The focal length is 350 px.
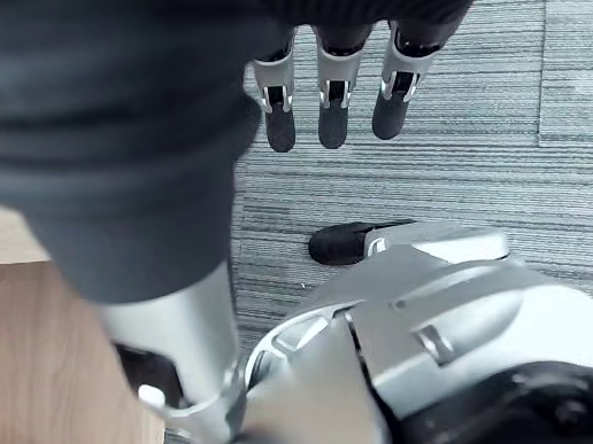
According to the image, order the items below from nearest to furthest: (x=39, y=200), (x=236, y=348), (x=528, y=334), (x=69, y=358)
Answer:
(x=39, y=200) < (x=236, y=348) < (x=528, y=334) < (x=69, y=358)

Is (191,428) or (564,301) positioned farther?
(564,301)

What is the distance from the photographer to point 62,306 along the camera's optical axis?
2.064 ft

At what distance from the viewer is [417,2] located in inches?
2.89

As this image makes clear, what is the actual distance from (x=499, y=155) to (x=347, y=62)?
492 millimetres

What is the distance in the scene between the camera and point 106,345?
2.008 feet

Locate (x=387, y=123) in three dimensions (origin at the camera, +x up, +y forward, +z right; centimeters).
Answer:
(5.2, 18.4, 4.8)

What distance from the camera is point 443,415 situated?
88 millimetres

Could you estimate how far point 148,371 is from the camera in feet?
0.219

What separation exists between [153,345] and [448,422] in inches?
2.86

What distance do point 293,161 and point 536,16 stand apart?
439 mm

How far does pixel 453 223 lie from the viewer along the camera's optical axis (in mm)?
561

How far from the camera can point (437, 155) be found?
56.8 centimetres

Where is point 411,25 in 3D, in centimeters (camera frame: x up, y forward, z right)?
(6.3, 11.2, 3.7)

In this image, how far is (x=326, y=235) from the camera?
58.8 cm

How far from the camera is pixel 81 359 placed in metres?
0.620

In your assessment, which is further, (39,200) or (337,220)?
(337,220)

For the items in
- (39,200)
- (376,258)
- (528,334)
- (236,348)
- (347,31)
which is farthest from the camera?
(376,258)

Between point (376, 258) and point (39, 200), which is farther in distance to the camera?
point (376, 258)

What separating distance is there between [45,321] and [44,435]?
8.18 inches

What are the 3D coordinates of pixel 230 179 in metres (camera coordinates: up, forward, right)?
(0.007, 0.058, -0.011)

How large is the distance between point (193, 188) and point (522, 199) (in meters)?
0.610

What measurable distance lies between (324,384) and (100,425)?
69.6 centimetres
